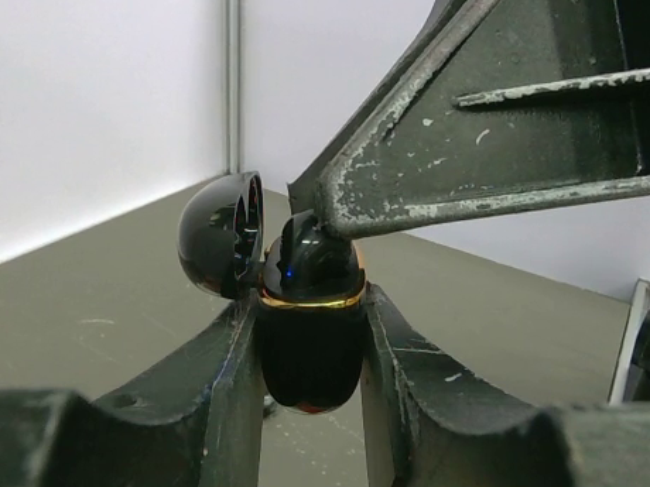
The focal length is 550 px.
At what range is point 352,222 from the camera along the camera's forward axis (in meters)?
0.102

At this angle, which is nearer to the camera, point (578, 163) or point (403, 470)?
point (403, 470)

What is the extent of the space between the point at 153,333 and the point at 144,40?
0.486 metres

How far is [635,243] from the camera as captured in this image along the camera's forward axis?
76.4 centimetres

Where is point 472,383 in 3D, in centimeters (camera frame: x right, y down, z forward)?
(2.2, 2.1, 8.5)

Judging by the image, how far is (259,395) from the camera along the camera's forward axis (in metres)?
0.119

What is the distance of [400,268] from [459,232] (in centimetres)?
15.6

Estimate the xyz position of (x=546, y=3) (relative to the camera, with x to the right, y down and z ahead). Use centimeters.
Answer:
(4.7, -5.1, 11.5)

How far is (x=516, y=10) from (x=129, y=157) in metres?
0.851

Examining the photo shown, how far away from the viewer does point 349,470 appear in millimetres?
465

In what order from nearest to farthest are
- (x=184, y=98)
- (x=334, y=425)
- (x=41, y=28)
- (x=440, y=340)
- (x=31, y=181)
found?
(x=334, y=425)
(x=440, y=340)
(x=41, y=28)
(x=31, y=181)
(x=184, y=98)

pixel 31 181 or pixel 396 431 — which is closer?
pixel 396 431

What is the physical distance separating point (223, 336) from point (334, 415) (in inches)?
17.23

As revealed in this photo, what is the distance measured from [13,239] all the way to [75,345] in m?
0.266

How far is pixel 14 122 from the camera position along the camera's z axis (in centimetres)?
70.2

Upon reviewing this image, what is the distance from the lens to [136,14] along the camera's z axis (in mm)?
810

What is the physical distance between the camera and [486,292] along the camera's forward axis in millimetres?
733

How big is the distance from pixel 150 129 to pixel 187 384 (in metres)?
0.887

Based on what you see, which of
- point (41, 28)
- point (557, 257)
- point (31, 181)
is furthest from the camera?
point (557, 257)

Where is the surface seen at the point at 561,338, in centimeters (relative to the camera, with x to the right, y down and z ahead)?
(27.6, 11.0, 65.3)

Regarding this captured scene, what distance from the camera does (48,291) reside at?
662 millimetres

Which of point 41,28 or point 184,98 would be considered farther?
point 184,98

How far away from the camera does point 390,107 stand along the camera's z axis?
105mm
